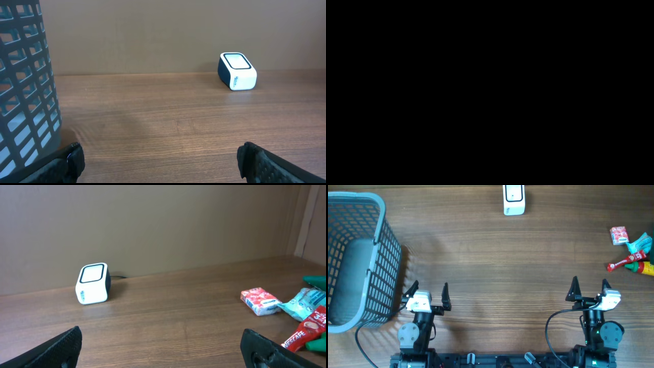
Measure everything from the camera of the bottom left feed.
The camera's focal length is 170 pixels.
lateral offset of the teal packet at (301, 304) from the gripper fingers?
right 270 mm
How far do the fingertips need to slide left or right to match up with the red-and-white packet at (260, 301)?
right 220 mm
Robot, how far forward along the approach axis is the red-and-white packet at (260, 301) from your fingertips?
around 238 mm
